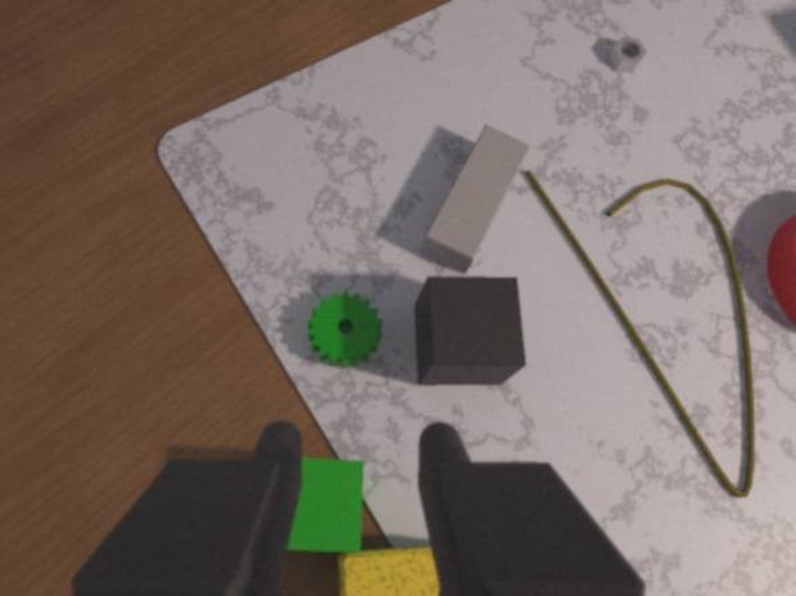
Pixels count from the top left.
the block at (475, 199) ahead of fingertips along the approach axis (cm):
20.8
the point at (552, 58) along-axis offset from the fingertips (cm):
28.3
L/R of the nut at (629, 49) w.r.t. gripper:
right
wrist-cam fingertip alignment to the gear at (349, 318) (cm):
0.6 to the left and 1.2 up
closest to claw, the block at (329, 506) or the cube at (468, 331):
block
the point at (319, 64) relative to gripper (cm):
2.6 to the left, 16.2 up and 26.7 forward
